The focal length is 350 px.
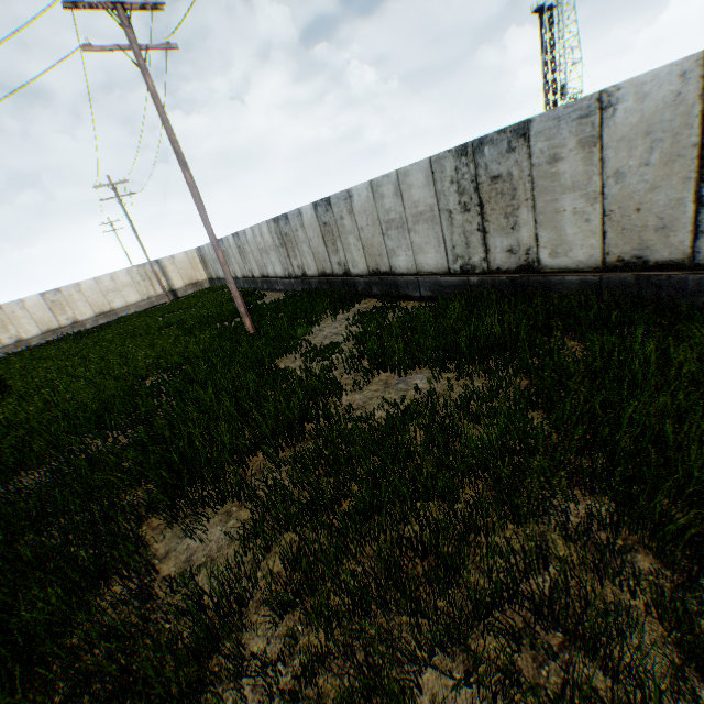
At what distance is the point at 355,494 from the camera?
4.04m

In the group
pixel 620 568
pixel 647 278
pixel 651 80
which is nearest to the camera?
pixel 620 568

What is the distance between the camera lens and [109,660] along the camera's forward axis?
303 centimetres

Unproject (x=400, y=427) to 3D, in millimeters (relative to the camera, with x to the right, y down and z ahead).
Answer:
(697, 1074, 5016)

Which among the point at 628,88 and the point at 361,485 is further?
the point at 628,88

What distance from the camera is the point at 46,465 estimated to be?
714 cm

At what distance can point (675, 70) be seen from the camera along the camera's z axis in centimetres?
488

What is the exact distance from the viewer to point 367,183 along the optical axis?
10656mm

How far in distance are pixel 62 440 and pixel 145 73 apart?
31.4 ft

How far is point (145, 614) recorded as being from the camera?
345 centimetres

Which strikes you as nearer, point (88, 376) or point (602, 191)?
point (602, 191)

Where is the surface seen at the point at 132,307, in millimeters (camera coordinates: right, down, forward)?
(-18878, -3832, 30281)

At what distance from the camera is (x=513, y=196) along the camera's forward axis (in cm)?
738

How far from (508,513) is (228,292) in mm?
24842

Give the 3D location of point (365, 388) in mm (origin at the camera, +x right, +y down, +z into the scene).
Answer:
(266, 713, 6812)

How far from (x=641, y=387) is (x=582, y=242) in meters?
3.84

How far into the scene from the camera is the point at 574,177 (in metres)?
6.37

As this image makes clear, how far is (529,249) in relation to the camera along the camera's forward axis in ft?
24.9

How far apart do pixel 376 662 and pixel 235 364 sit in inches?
294

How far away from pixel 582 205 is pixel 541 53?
8284 cm

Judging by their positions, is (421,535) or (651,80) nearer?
(421,535)

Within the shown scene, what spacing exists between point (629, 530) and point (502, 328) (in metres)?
4.01

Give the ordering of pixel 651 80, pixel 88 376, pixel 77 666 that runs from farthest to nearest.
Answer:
1. pixel 88 376
2. pixel 651 80
3. pixel 77 666
